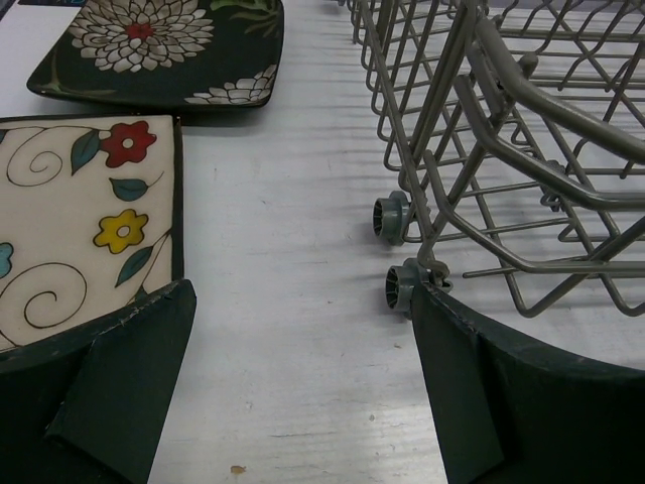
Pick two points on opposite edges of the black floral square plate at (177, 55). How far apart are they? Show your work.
Actual size ≈ 19.8 cm
Opposite edges: (46, 55), (280, 55)
Apparent size = 280 − 46 = 234 px
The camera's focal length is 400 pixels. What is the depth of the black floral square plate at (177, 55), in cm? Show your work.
Depth = focal length × actual size ÷ apparent size = 400 × 19.8 ÷ 234 = 33.8 cm
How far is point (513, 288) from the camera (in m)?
0.209
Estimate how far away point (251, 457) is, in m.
0.191
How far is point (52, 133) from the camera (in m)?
0.289
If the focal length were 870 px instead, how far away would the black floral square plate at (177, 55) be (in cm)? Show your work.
Depth = focal length × actual size ÷ apparent size = 870 × 19.8 ÷ 234 = 73.6 cm
